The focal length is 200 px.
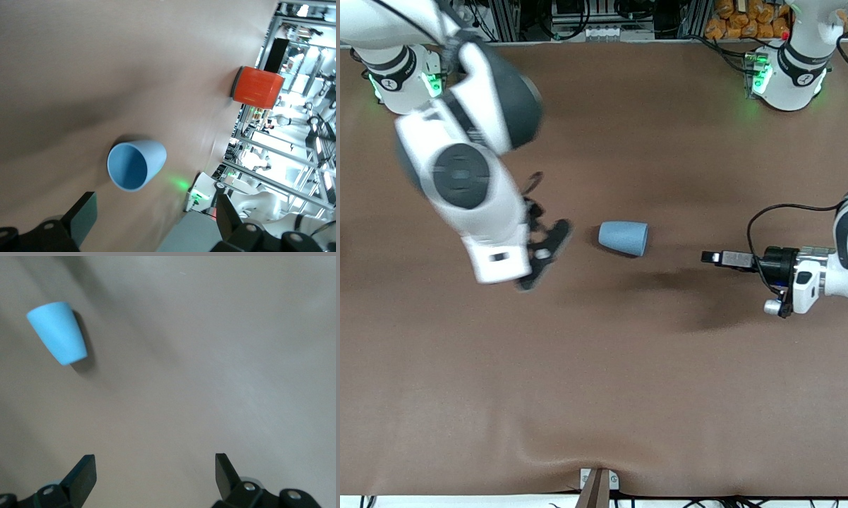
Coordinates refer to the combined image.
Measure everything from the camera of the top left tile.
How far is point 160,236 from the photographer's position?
82.0cm

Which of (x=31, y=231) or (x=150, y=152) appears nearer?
(x=31, y=231)

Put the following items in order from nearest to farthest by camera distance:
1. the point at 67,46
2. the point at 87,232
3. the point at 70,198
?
the point at 87,232 < the point at 67,46 < the point at 70,198

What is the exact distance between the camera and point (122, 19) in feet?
0.852

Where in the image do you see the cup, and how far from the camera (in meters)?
[135, 165], 0.394 meters

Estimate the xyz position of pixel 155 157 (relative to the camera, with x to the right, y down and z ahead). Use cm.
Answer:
(-2.5, 5.2, 36.5)

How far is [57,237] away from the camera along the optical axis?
3.74 inches

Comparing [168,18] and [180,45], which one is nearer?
[168,18]

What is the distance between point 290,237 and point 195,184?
92.3 centimetres

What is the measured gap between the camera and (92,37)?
0.232 m

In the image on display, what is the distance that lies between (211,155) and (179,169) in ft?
1.621

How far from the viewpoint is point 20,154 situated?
0.206 meters

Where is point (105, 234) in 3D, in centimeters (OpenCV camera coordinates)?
(-13.4, 22.2, 41.9)

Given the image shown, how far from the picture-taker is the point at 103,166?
0.334 meters

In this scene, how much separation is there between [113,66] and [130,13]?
0.241ft

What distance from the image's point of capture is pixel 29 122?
203 mm

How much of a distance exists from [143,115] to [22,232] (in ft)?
0.806

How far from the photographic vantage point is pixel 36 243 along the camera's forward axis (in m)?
0.096
